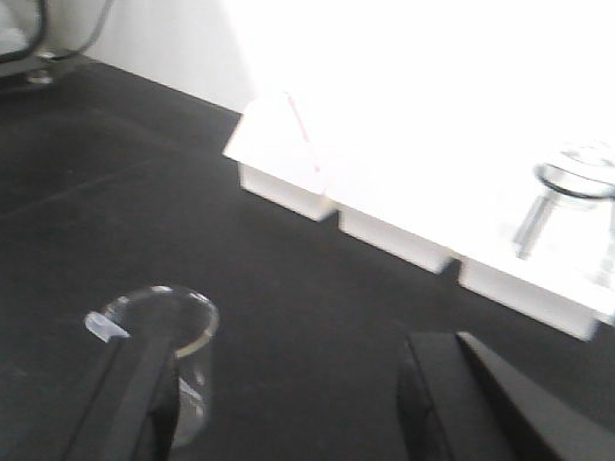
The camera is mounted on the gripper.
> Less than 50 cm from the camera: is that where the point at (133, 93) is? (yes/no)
no
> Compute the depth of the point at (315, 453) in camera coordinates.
44.2 cm
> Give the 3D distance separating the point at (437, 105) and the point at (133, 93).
56.2 cm
